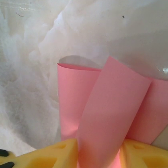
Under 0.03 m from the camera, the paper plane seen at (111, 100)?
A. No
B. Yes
A.
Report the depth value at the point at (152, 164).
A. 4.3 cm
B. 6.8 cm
B.
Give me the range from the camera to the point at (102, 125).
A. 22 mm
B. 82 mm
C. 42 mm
B.
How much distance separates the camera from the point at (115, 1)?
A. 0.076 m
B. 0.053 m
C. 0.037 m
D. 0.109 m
A.
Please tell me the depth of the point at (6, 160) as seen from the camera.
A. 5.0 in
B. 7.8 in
A.
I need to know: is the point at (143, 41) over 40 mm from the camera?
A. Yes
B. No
A.
